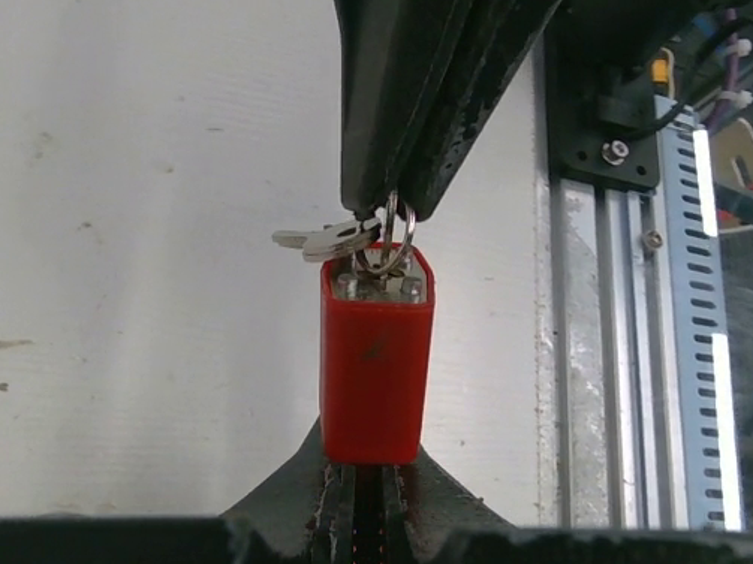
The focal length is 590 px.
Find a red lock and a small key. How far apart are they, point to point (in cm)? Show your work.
Red lock: at (376, 320), depth ≈ 9.1 cm
Small key: at (340, 241), depth ≈ 10.3 cm
Offset across the image ≈ 1.6 cm
Depth offset = 10.3 - 9.1 = 1.2 cm
Straight-line distance = √(offset across the image² + depth offset²) = √(1.6² + 1.2²) = 2.0 cm
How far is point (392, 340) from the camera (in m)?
0.09
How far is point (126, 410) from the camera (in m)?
0.23
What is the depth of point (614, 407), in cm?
30.6
